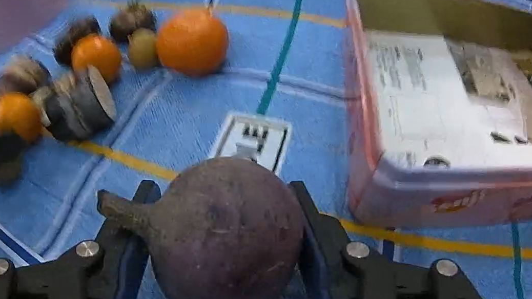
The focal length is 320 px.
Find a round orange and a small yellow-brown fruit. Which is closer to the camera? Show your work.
Round orange: at (191, 44), depth ≈ 19.3 cm
Small yellow-brown fruit: at (143, 58), depth ≈ 21.6 cm
Compare the depths: 19.3 < 21.6
Closer to the camera: round orange
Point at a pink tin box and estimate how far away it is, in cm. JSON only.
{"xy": [388, 192], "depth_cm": 10.2}
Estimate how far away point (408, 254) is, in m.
0.110
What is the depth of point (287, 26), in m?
0.235
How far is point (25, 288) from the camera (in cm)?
6.1
